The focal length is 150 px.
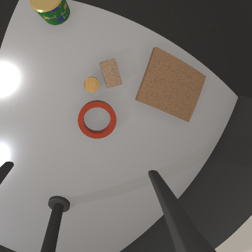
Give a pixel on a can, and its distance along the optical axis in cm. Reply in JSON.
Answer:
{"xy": [52, 10], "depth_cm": 21.9}

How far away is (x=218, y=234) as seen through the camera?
361 millimetres

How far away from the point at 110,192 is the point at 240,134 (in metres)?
0.54

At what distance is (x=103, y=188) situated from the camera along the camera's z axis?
520 millimetres

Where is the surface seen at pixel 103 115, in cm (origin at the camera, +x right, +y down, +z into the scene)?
(-6.2, -3.1, 42.3)

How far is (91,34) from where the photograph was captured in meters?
0.34

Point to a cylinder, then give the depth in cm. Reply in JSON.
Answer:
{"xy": [91, 85], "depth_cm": 35.4}

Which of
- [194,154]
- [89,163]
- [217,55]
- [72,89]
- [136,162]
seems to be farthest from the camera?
[217,55]

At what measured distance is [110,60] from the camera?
0.35 m

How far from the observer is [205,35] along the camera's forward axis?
101.6cm

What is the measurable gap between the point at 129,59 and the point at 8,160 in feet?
1.73

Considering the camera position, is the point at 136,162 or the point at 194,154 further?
the point at 194,154

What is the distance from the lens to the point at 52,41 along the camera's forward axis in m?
0.32

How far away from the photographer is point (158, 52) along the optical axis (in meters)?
0.37

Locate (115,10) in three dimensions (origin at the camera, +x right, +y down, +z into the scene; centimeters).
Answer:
(-2.0, -80.3, 83.6)

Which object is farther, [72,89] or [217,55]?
[217,55]

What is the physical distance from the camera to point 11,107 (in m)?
0.35

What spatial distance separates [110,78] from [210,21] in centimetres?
130.9

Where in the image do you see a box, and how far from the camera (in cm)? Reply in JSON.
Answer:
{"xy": [110, 73], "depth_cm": 36.1}

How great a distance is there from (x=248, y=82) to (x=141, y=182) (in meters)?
1.68
